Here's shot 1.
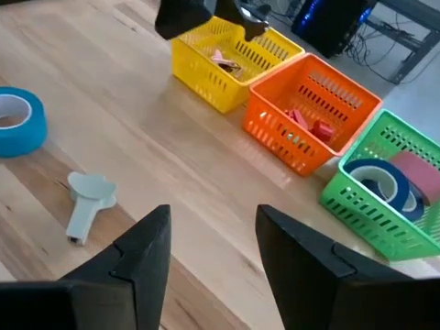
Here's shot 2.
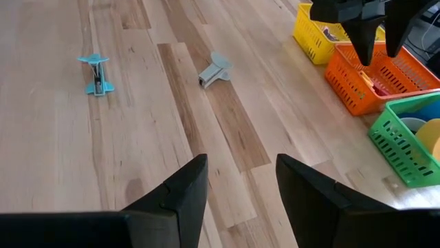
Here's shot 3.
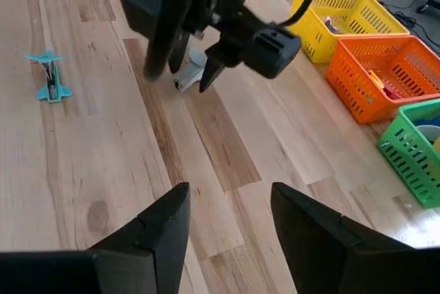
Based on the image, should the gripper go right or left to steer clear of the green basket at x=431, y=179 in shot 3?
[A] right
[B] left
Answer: [B]
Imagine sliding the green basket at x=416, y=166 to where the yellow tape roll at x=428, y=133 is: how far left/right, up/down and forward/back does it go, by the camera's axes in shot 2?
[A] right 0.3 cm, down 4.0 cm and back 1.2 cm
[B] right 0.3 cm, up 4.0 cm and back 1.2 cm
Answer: [B]
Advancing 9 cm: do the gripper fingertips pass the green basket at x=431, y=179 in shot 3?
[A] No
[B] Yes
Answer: [A]
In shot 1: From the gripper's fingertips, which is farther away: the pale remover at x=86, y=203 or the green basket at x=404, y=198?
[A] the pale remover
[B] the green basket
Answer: [B]
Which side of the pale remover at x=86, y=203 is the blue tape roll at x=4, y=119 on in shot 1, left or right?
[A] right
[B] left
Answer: [B]
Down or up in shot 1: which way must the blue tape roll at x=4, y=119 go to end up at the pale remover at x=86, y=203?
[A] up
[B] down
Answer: [B]
